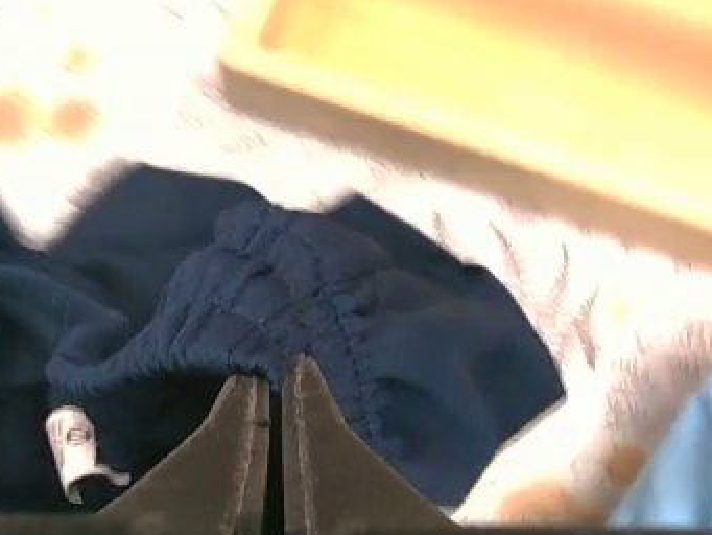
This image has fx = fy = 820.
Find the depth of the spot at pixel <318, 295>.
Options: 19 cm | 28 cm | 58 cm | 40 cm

19 cm

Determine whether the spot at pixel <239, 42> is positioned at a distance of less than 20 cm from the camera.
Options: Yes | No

No

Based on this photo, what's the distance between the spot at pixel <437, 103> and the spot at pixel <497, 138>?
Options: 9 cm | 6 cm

6 cm

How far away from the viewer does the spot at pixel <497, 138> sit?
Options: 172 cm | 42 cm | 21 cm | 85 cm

42 cm

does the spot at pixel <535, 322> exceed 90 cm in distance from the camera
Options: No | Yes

No

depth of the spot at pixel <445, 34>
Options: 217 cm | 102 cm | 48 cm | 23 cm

48 cm

